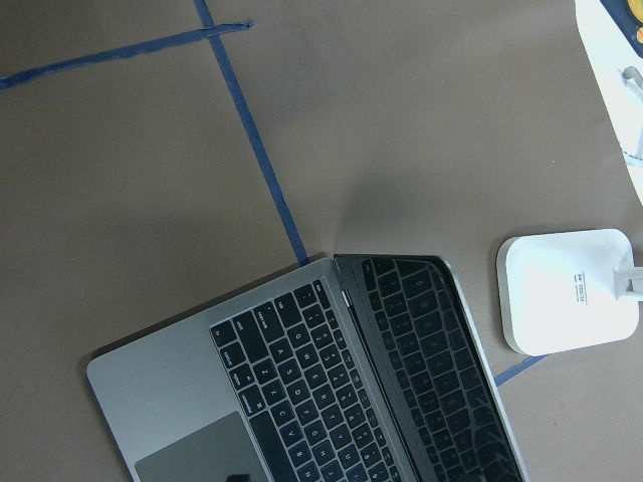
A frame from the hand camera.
From the camera's viewpoint, the farther of the spot at pixel (227, 242) and the spot at pixel (615, 399) is the spot at pixel (615, 399).
The distance from the camera to the spot at pixel (238, 423) is 37.8 cm.
Between the spot at pixel (267, 108) and the spot at pixel (66, 244), the lens is nearest to the spot at pixel (66, 244).
As the crow flies, the spot at pixel (82, 128) to the spot at pixel (227, 242) is 14.1 cm.
The actual distance between the spot at pixel (267, 108) and the spot at pixel (153, 320) is close to 20.2 cm.
Relative to the camera, the spot at pixel (153, 320) sits at a depth of 36.8 cm.
